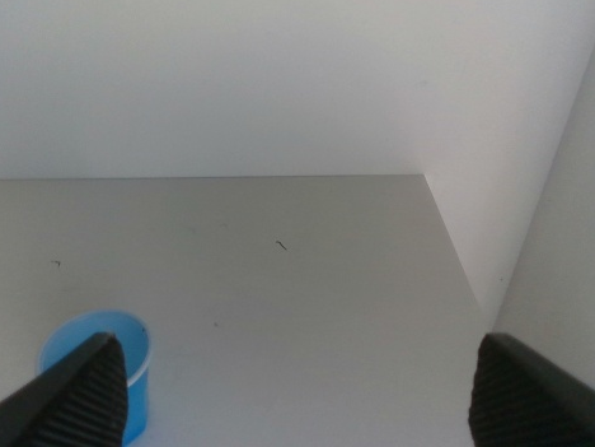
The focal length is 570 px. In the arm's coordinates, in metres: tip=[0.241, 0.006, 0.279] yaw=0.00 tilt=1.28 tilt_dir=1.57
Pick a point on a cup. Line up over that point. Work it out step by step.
Cup: pixel (137, 406)
Spot straight below the gripper: below the picture
Offset right in the picture ≈ -0.098 m
Offset up in the picture ≈ 0.155 m
Picture right, in the arm's axes = (cos(yaw), sin(yaw)) = (cos(0.00), sin(0.00)) = (1.000, 0.000)
Picture up, in the arm's axes = (-sin(yaw), cos(yaw)) = (0.000, 1.000)
Move = offset right × picture right + offset up × picture up = -0.098 × (1.000, 0.000) + 0.155 × (0.000, 1.000) = (-0.098, 0.155) m
Goal = tip + move = (0.241, 0.006) + (-0.098, 0.155) = (0.143, 0.161) m
Length of the move = √((-0.098)² + 0.155²) = 0.183 m
Lined up to begin with (within 0.02 m)? 0.183 ≥ 0.02, so no
